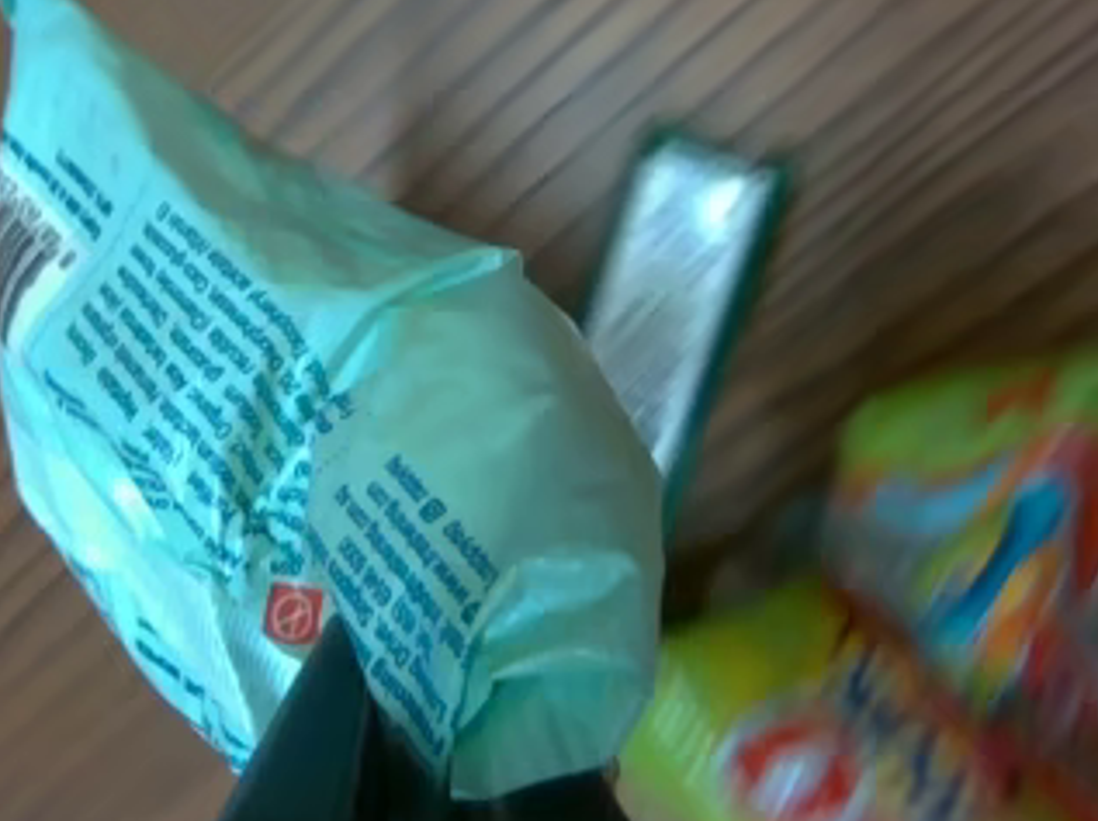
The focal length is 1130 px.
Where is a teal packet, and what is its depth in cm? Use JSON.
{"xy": [320, 431], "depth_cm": 8.9}
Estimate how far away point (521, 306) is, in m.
0.094
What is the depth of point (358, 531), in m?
0.082
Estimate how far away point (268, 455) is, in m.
0.092
